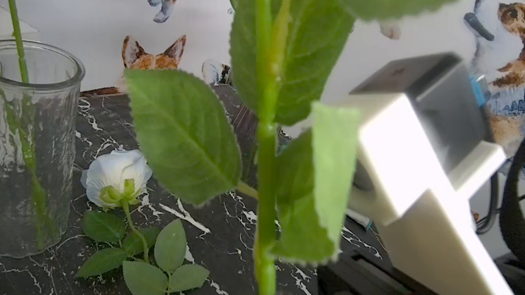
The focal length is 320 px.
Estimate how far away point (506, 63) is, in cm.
57.0
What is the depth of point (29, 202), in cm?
30.9
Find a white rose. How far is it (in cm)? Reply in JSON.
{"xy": [116, 175], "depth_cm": 39.6}
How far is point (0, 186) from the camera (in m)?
0.30
